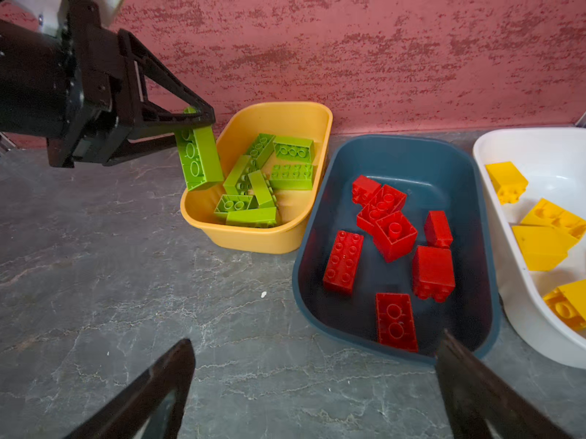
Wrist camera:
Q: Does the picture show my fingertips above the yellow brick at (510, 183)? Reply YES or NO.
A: NO.
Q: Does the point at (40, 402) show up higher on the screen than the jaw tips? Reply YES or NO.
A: NO.
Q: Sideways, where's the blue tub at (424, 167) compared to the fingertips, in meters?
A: Right 0.155 m.
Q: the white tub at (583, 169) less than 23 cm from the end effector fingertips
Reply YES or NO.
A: NO.
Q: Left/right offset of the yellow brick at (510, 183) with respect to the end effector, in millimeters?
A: Right 240 mm.
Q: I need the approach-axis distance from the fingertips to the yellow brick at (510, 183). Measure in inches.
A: 8.4 in.
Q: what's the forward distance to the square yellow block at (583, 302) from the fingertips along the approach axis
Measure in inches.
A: 3.5 in.
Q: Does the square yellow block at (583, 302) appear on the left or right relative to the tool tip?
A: Right.
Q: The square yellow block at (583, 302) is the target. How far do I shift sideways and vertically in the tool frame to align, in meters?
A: Right 0.231 m; down 0.069 m.
